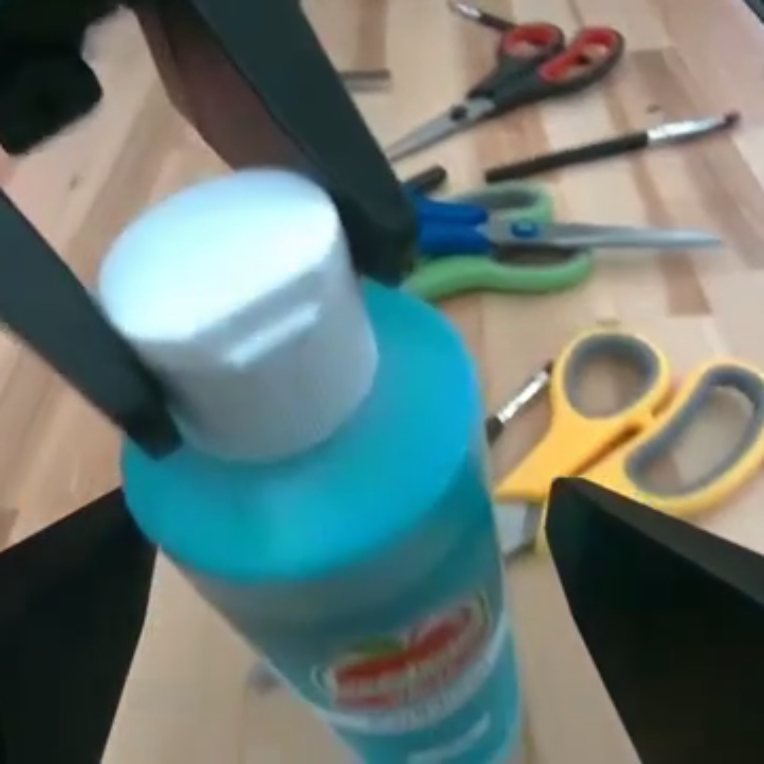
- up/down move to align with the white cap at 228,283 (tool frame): up by 41 mm
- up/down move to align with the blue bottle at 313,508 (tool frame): up by 15 mm
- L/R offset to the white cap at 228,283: left by 18 mm
